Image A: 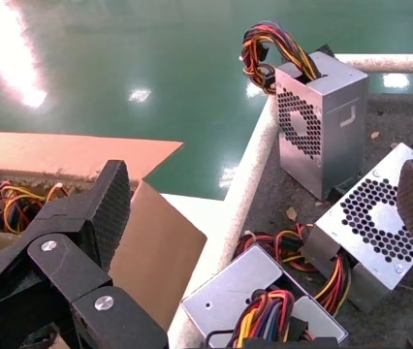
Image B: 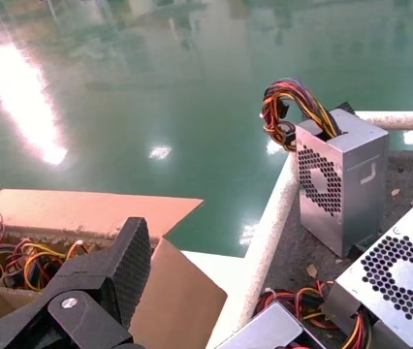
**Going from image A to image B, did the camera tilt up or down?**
up

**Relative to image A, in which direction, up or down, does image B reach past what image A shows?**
up

